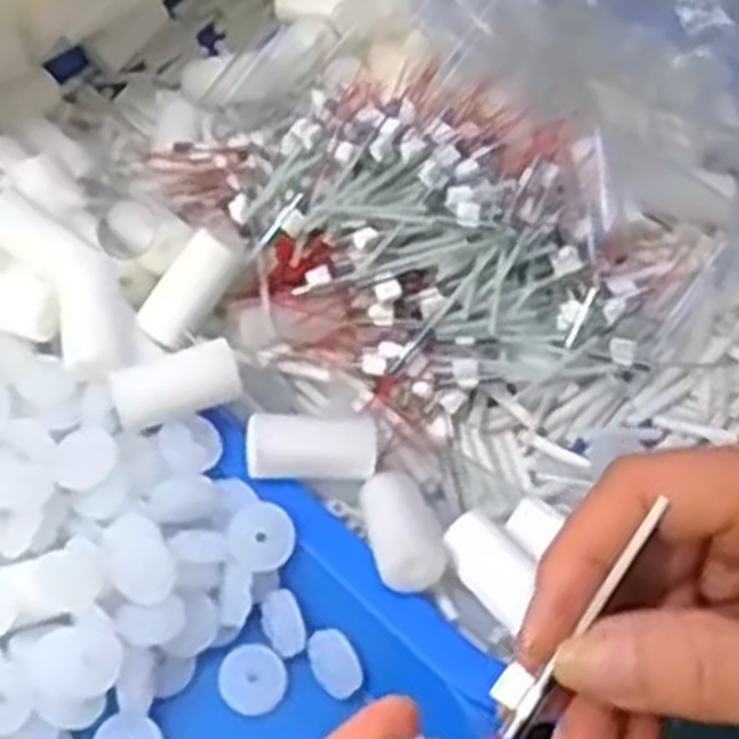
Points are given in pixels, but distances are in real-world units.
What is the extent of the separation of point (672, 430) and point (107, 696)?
21.5 centimetres

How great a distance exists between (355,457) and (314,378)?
1.79 inches

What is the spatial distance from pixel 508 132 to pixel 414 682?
0.708ft

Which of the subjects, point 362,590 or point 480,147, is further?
point 480,147

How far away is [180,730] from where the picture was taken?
0.383m

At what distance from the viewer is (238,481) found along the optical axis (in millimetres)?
397

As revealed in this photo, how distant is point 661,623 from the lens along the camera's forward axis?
0.265m

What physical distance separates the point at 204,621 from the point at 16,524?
2.61 inches

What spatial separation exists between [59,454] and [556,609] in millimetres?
187

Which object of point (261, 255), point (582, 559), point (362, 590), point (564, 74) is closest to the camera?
point (582, 559)

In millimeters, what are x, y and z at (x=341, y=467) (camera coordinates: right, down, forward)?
(-9, 32, 400)

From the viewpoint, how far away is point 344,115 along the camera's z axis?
0.484 m

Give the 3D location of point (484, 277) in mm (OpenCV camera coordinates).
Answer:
(42, -34, 448)

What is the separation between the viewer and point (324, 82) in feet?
1.722

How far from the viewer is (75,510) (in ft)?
1.283

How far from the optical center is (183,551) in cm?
38.9

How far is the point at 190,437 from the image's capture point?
395mm

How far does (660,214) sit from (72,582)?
0.881 feet

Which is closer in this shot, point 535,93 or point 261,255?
point 261,255

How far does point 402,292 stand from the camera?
432 millimetres

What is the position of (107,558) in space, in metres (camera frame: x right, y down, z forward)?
(-0.081, 0.058, 0.383)

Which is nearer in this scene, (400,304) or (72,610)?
(72,610)

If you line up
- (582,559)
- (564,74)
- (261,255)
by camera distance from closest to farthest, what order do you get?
(582,559), (261,255), (564,74)
